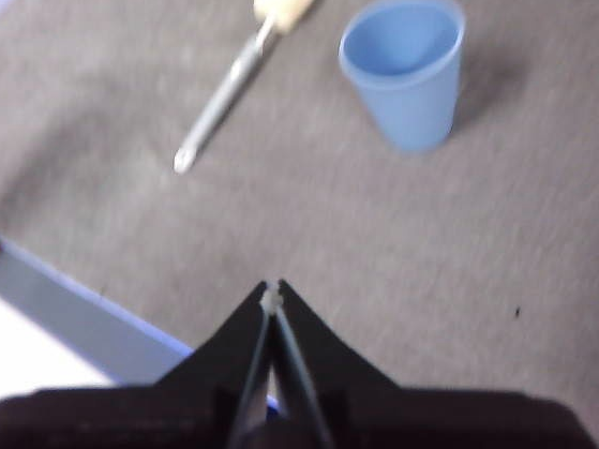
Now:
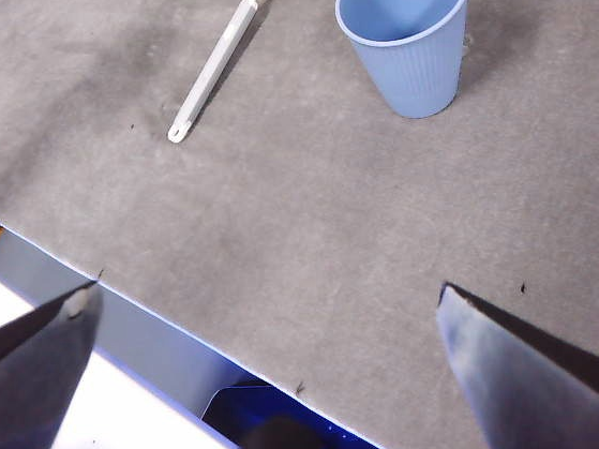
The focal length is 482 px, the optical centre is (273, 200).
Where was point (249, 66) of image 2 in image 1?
[255, 101]
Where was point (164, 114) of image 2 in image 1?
[170, 142]
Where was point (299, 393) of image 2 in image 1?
hidden
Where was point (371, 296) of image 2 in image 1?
[370, 318]
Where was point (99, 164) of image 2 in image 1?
[104, 188]
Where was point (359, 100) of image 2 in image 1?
[360, 133]
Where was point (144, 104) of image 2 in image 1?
[151, 133]
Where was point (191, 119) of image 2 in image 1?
[197, 147]
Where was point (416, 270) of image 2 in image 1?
[414, 294]
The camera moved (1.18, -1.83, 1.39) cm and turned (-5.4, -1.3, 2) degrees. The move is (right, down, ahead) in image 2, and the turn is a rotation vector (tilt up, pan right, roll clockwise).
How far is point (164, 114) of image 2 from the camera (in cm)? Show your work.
Same point in image 1: (170, 142)
Lens distortion: small
Without the rotation = (170, 142) rotated by (5.4, 1.3, -2) degrees = (177, 99)
Shift in y = 99 - 114 = -15 px
Pixels from centre = 99 - 200 = -101 px
Depth = (focal length · move down - pixels from centre · move ahead) / shift = (482 · (-1.83) - (-101) · 1.39) / (-15) = (-882.06 - (-140.39)) / (-15) = -741.67 / (-15) = 49.4 cm
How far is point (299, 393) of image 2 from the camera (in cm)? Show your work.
Same point in image 1: hidden, so can't triangulate
Depth ≈ 33.9 cm
